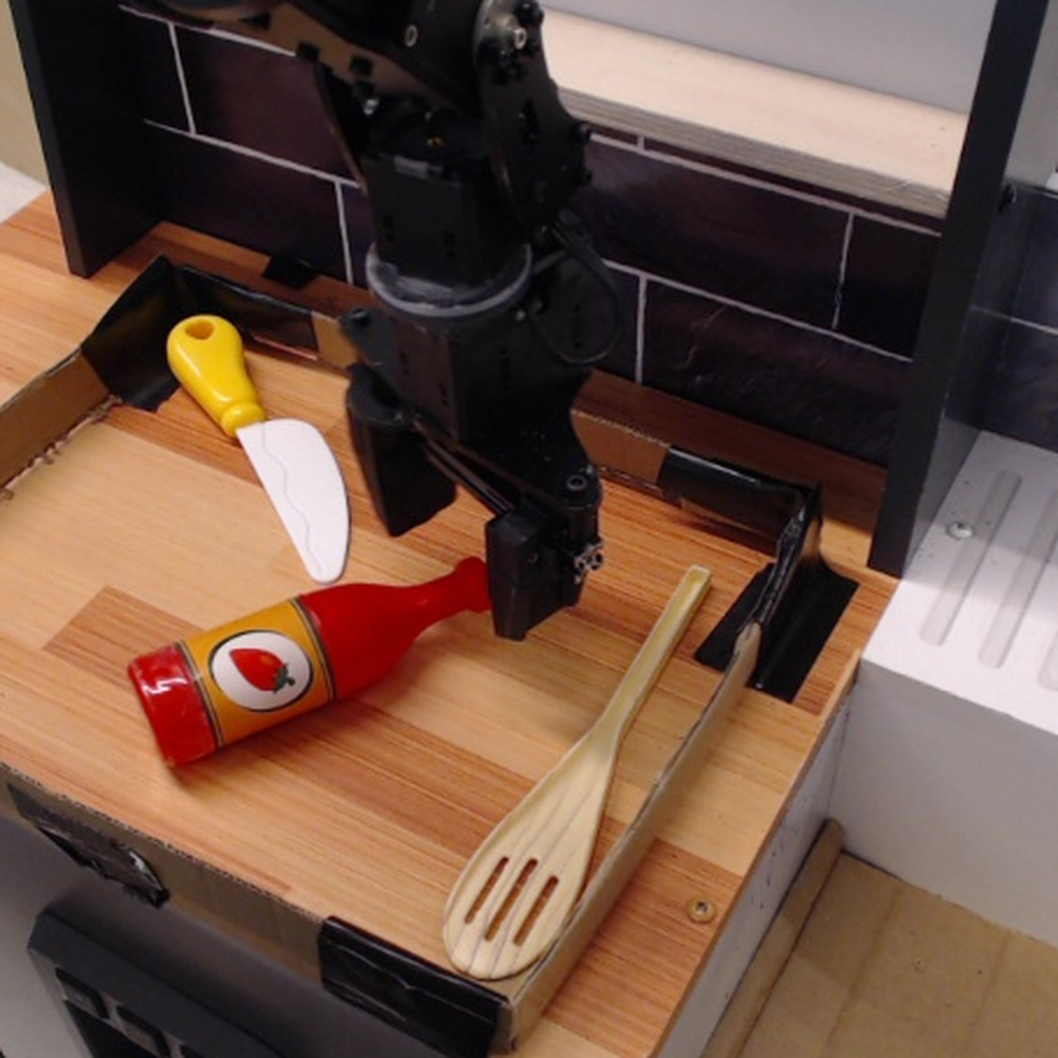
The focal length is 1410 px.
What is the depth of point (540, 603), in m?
0.402
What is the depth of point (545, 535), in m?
0.365
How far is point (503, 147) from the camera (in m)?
0.297
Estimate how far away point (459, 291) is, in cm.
33.1
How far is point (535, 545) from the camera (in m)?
0.365
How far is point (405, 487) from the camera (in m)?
0.423
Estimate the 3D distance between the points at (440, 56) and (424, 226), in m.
0.055
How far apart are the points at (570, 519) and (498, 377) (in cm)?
4.0
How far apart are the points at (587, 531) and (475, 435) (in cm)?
3.8
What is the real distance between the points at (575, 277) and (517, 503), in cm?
6.1
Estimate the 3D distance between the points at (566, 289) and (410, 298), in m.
0.044
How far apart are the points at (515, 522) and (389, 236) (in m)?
0.081
